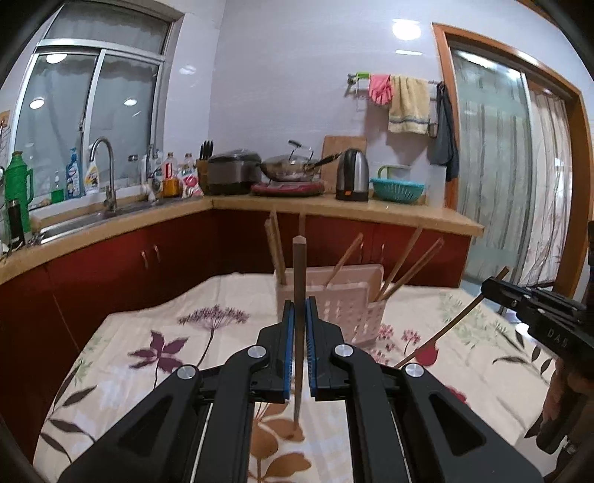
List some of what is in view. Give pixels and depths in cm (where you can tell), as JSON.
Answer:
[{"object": "glass sliding door", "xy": [494, 178]}, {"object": "wooden counter", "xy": [334, 206], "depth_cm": 79.4}, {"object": "wooden chopstick", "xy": [298, 297]}, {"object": "pink perforated utensil holder", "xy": [351, 308], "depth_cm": 34.2}, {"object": "flowered tablecloth", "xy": [149, 346], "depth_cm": 34.7}]

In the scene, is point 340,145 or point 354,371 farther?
point 340,145

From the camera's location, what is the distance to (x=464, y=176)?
3.920 ft

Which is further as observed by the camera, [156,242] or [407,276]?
[156,242]

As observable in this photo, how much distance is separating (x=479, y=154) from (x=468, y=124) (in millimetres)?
221

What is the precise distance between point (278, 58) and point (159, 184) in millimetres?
1179

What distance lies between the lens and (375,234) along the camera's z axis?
77.5 cm

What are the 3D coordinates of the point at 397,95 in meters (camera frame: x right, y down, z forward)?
(0.538, -0.842, 0.945)

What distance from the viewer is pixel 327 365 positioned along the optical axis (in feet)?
0.24

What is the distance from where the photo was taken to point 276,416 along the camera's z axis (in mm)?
252

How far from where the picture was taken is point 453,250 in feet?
2.24

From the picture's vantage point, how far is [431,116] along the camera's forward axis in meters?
0.95

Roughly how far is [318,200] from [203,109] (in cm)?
130.2

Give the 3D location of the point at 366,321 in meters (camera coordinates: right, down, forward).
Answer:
(0.115, 0.119, 0.358)

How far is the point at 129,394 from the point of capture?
0.23m

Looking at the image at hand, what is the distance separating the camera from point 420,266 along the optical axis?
0.31m

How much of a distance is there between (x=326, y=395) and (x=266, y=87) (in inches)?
67.10

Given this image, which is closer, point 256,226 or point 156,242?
point 156,242
